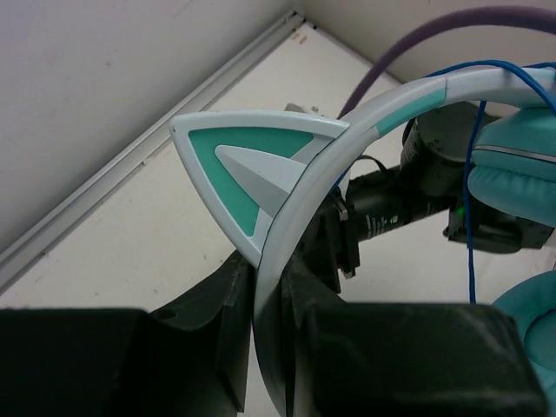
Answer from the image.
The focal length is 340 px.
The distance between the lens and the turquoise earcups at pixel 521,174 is 122 mm.
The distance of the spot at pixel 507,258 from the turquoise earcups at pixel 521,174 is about 612 mm.
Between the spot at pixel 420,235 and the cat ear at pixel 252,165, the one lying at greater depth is the spot at pixel 420,235.
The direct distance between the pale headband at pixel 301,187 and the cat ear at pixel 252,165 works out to 16 mm.
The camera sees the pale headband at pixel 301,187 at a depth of 106 mm.
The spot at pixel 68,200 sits 550 mm from the camera.
